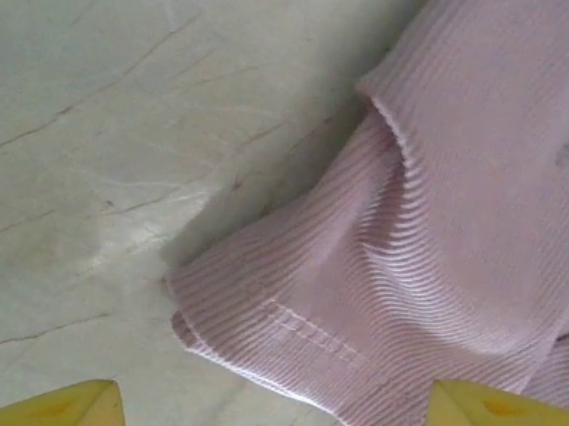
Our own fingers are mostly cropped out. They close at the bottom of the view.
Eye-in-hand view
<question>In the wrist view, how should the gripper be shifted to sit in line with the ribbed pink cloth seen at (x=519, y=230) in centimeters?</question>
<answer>5.8 cm to the right, 0.8 cm up.</answer>
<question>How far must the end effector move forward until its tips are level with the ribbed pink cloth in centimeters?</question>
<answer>About 4.7 cm.</answer>
